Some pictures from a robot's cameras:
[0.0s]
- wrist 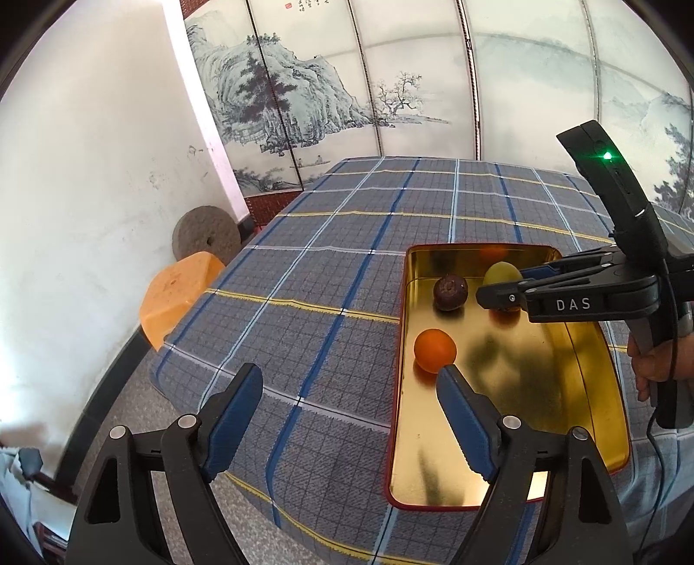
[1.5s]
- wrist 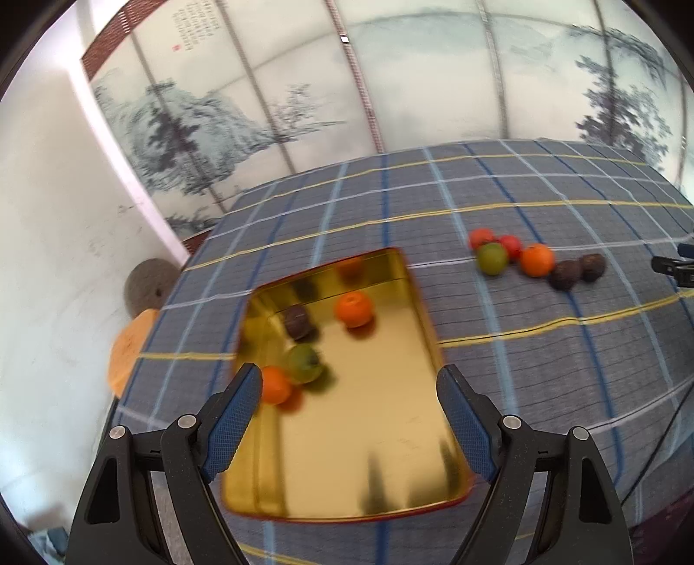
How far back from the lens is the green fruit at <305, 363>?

233 millimeters

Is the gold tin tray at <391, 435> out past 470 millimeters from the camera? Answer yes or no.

no

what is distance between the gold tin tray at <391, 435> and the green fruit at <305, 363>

98 millimeters

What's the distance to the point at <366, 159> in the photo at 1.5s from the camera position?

615 millimeters

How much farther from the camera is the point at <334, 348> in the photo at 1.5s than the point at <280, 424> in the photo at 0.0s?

60 millimeters

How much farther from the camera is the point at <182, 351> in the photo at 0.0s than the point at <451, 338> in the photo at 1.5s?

58 millimeters

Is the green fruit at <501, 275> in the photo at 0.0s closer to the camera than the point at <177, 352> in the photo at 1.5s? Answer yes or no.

yes

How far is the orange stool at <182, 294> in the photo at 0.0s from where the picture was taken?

692 millimeters

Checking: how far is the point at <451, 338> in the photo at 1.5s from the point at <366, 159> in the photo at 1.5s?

539 millimeters

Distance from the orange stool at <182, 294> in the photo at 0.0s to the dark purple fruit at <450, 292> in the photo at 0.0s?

744 millimeters

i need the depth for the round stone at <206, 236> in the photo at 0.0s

1430 millimeters

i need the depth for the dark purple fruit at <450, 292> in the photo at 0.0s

250 millimeters

